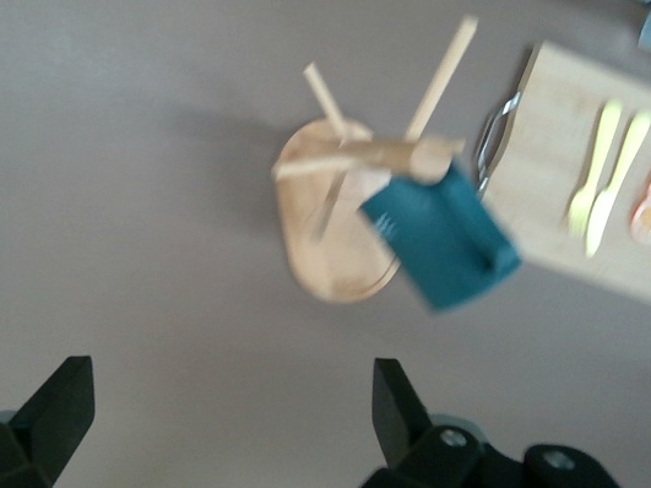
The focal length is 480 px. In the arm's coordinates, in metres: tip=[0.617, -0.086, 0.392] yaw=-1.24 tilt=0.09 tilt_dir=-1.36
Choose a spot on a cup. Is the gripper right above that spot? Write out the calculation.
Cup: at (439, 236)
Spot straight below the gripper: (224, 226)
Gap right in the picture ≈ 0.143 m
Gap up in the picture ≈ 0.024 m (measured in the arm's xy plane; from this camera angle, the point appears below the landing spot)
Picture right, in the arm's axes = (cos(yaw), sin(yaw)) = (cos(-1.24), sin(-1.24)) = (0.325, -0.946)
Picture up, in the arm's axes = (-sin(yaw), cos(yaw)) = (0.946, 0.325)
Move = gap right × picture right + gap up × picture up = 0.143 × (0.325, -0.946) + 0.024 × (0.946, 0.325) = (0.069, -0.127) m
New position = tip + move = (0.617, -0.086) + (0.069, -0.127) = (0.686, -0.213) m
Length of the move = √(0.069² + (-0.127)²) = 0.145 m
Lined up (within 0.02 m)? 0.145 ≥ 0.02, so no
